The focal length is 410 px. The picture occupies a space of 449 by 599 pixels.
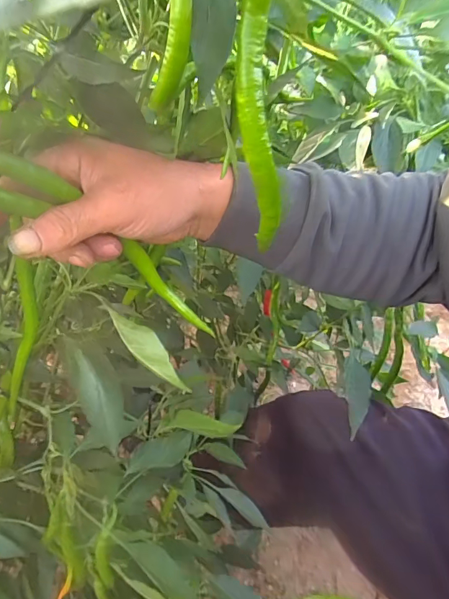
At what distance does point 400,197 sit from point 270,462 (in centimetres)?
38.2

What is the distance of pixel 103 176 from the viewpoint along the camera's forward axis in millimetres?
246

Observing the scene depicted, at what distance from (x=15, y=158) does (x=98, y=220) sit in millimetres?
54

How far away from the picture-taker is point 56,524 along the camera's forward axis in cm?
34.9

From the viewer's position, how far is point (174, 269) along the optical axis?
427mm

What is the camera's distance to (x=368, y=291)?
1.201 ft

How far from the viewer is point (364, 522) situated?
0.472 m

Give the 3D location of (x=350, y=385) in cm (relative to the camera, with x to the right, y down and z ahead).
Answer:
(15.1, 10.2, 52.4)

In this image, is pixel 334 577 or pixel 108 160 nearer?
pixel 108 160

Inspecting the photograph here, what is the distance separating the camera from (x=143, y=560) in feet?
1.158

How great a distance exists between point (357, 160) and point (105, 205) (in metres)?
0.258

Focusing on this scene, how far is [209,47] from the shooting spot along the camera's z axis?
161mm

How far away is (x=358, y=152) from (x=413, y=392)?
2.810ft

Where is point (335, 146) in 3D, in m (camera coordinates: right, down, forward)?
(0.109, -0.154, 0.418)

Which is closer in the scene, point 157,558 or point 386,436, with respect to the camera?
point 157,558

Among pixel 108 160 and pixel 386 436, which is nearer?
pixel 108 160

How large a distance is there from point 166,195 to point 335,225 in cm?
13.8

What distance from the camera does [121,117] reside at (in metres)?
0.276

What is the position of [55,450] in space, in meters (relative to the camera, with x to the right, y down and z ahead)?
(-0.140, 0.123, 0.331)

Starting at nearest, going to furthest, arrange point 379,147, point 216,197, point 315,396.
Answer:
point 216,197, point 379,147, point 315,396

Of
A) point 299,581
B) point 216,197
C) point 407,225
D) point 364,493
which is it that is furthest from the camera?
point 299,581

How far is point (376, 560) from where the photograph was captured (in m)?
0.475

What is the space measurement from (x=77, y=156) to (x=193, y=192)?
0.077 meters
